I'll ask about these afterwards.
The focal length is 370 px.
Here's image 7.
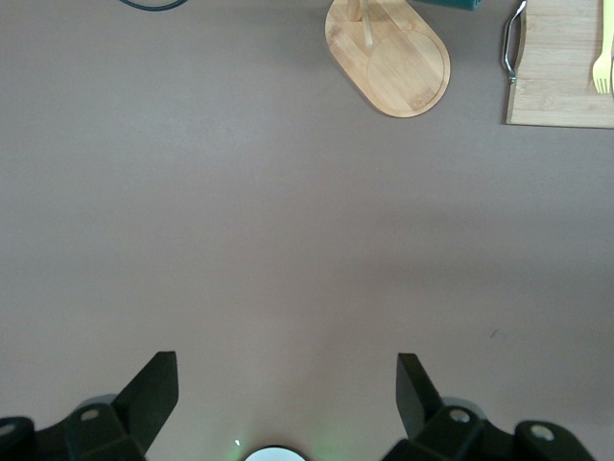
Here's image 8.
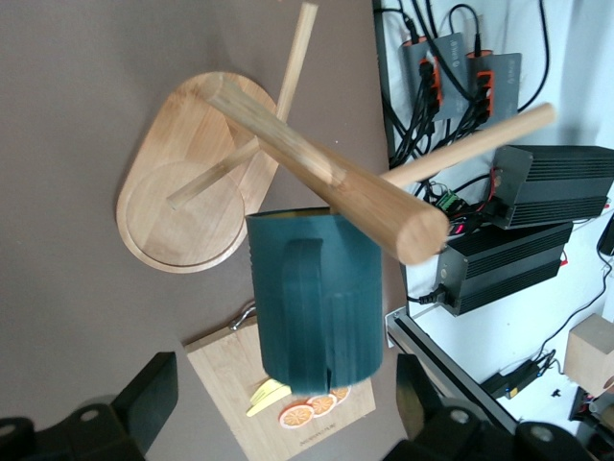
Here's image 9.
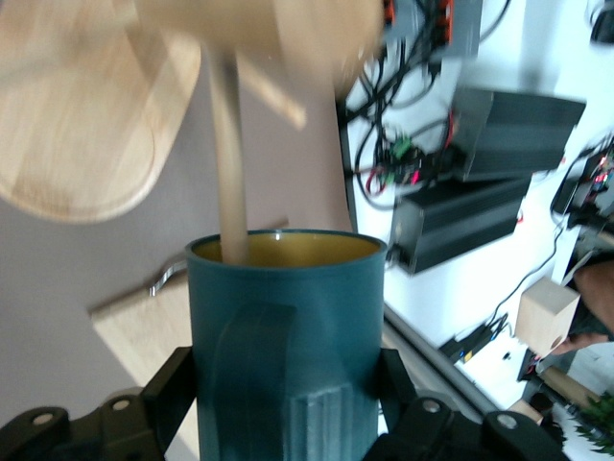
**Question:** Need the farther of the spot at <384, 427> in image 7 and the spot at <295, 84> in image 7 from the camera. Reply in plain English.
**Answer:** It would be the spot at <384, 427> in image 7.

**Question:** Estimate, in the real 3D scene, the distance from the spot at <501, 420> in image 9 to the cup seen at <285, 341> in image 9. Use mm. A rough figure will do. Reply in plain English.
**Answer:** 63 mm or so.

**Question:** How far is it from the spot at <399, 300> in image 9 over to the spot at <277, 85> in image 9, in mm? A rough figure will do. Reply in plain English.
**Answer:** ~465 mm

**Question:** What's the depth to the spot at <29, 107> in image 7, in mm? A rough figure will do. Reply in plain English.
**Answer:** The spot at <29, 107> in image 7 sits about 606 mm away.

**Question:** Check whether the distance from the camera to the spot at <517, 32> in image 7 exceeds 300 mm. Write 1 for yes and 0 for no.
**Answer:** 1

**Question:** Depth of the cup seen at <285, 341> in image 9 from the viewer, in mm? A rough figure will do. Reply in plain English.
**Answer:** Close to 106 mm.

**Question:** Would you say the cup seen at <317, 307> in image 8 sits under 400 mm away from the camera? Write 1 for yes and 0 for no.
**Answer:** 1

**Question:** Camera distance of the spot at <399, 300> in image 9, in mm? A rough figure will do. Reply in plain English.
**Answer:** Maybe 694 mm.

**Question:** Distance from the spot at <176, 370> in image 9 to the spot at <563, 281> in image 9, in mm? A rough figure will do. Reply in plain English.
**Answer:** Somewhere around 1295 mm.

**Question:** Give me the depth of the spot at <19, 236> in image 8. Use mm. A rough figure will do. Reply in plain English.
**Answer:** Depth: 341 mm.

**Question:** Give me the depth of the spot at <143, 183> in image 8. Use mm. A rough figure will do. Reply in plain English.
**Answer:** Around 359 mm.

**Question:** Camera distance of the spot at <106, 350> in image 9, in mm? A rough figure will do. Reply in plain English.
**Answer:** The spot at <106, 350> in image 9 sits about 416 mm away.

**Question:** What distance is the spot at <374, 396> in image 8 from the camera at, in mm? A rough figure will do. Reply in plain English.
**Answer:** The camera is 705 mm from the spot at <374, 396> in image 8.

